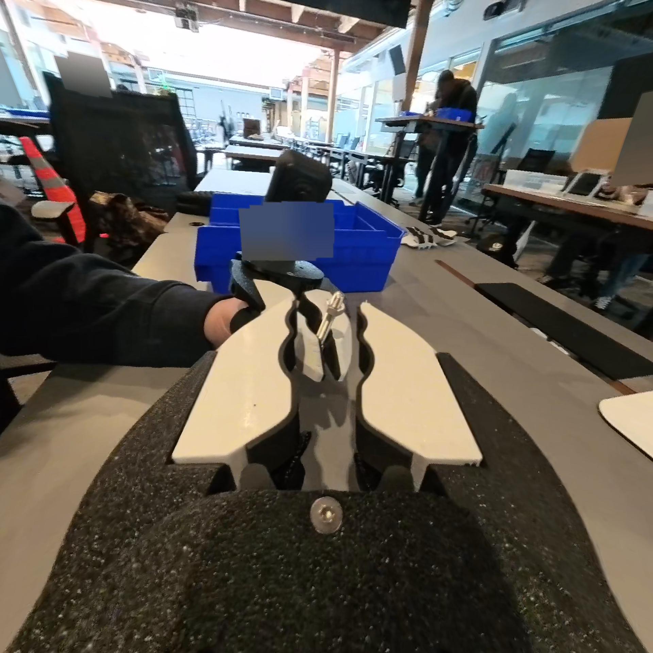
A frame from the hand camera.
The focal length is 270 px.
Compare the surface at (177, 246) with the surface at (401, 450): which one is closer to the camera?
Depth-wise, of the surface at (177, 246) and the surface at (401, 450), the nearer is the surface at (401, 450).
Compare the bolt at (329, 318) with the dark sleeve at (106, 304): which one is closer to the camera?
Depth-wise, of the bolt at (329, 318) and the dark sleeve at (106, 304), the nearer is the bolt.
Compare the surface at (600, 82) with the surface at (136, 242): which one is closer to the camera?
Depth-wise, of the surface at (600, 82) and the surface at (136, 242), the nearer is the surface at (136, 242).
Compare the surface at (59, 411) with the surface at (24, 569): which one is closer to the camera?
Depth-wise, of the surface at (59, 411) and the surface at (24, 569), the nearer is the surface at (24, 569).
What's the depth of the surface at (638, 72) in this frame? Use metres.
Judging by eye, the surface at (638, 72) is 1.232 m from the camera.
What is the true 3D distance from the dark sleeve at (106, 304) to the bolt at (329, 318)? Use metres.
Measured in 3D, the distance from the dark sleeve at (106, 304) to the bolt at (329, 318) is 0.240 m.
